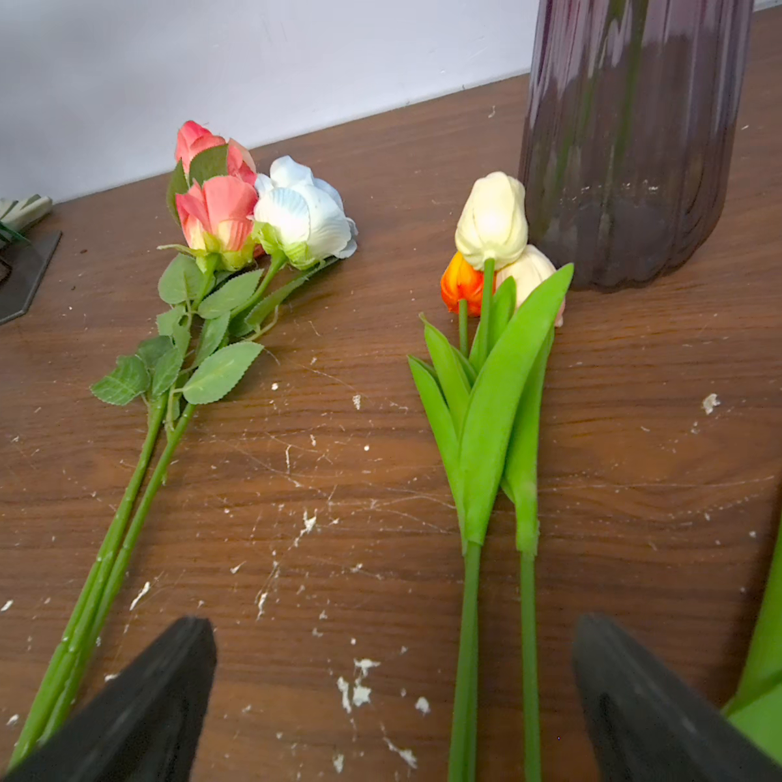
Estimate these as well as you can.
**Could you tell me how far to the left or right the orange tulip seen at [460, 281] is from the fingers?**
4.3 centimetres right.

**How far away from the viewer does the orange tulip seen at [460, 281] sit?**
The orange tulip seen at [460, 281] sits about 24.7 centimetres away.

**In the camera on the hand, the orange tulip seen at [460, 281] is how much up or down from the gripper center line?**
Moving 3.0 centimetres up aligns it.

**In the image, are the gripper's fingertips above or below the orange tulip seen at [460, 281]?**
In the image, the gripper's fingertips are below the orange tulip seen at [460, 281].

